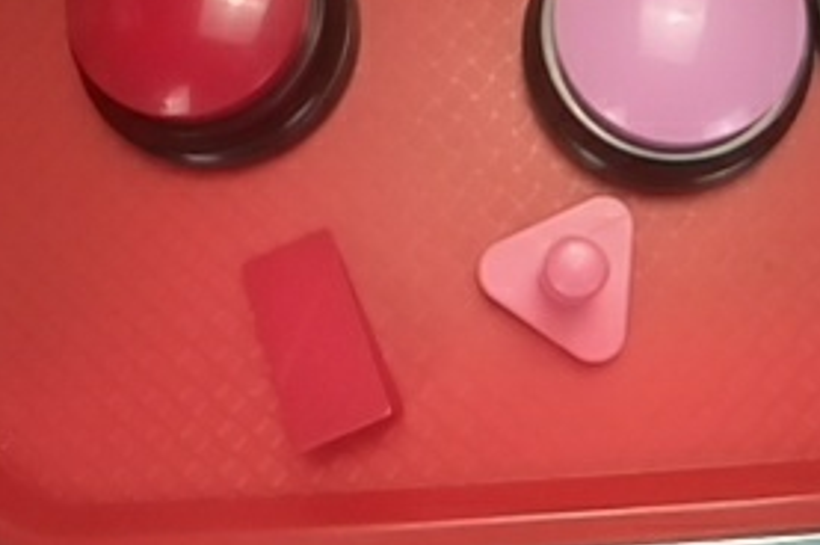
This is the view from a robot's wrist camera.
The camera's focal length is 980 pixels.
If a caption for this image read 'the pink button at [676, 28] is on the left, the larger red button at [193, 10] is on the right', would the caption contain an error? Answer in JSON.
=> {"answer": "yes"}
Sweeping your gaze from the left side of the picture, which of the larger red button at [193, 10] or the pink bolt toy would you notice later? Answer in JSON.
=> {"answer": "the pink bolt toy"}
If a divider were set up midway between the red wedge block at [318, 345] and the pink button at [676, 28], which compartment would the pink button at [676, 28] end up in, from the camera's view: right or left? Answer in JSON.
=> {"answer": "right"}
